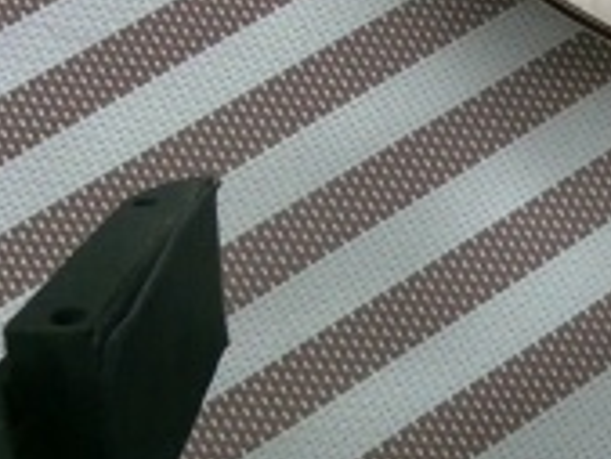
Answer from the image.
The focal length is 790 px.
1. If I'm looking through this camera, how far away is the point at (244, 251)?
0.147 meters
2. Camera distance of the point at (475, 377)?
0.144 meters
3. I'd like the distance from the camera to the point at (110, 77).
0.151 meters
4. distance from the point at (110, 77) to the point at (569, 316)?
0.097 meters
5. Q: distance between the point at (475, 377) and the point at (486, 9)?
0.071 meters
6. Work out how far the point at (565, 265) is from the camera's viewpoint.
0.144 meters
